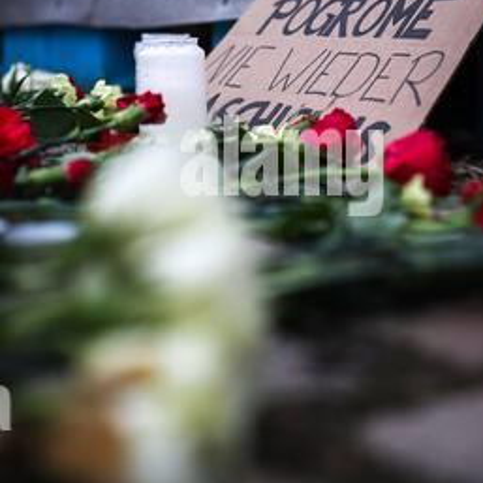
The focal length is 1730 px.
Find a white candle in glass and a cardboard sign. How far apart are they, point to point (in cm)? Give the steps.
White candle in glass: at (173, 79), depth ≈ 140.5 cm
Cardboard sign: at (373, 15), depth ≈ 156.6 cm
Offset in the image plane ≈ 18.3 cm
Depth offset = 156.6 - 140.5 = 16.1 cm
Total distance = √(offset in the image plane² + depth offset²) = √(18.3² + 16.1²) = 24.4 cm
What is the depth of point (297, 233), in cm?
108.6
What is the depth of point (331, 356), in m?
0.962
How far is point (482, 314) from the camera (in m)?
1.016
